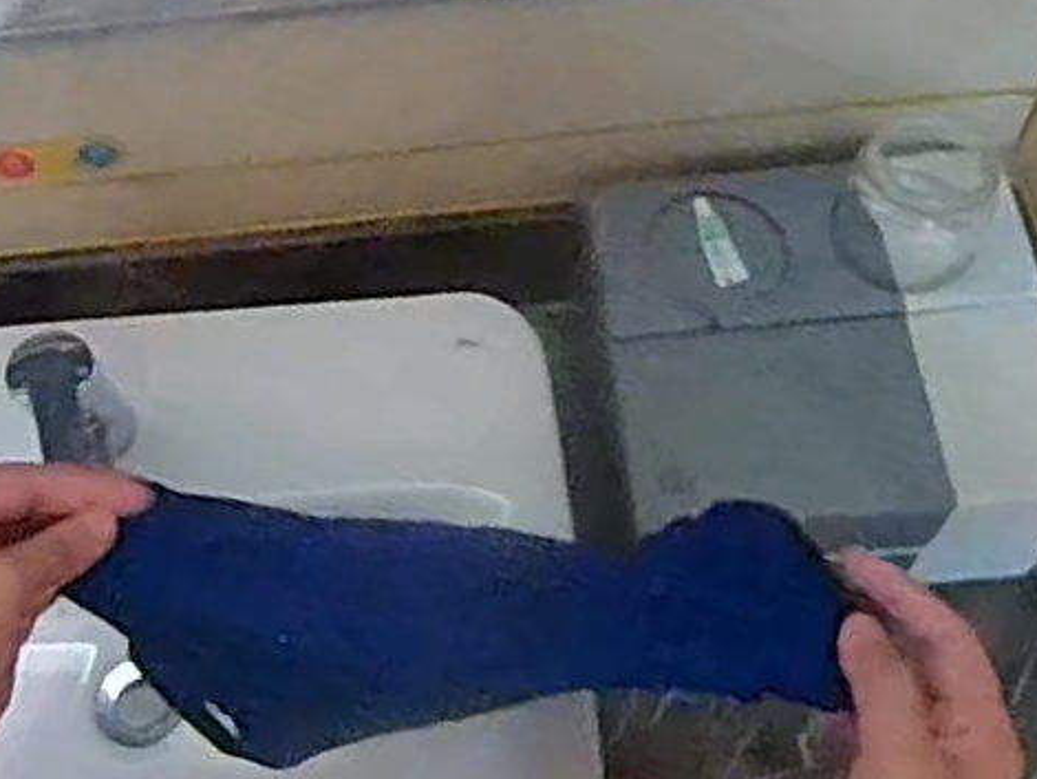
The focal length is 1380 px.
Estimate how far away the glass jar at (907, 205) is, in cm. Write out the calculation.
Endpoints: (922, 117), (922, 295)
Physical size ≈ 10.4 cm
Size in pixels = 295 − 117 = 178 px
Depth = focal length × physical size ÷ size in pixels = 1380 × 10.4 ÷ 178 = 80.6 cm
